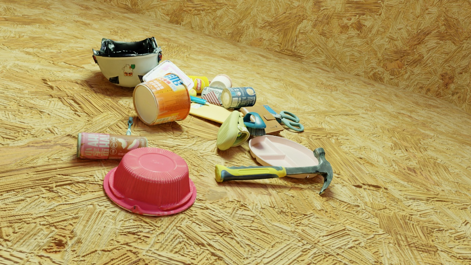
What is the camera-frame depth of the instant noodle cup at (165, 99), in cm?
99.0
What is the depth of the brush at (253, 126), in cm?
106.3
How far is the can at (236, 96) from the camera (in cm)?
123.8
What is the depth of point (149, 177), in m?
0.668
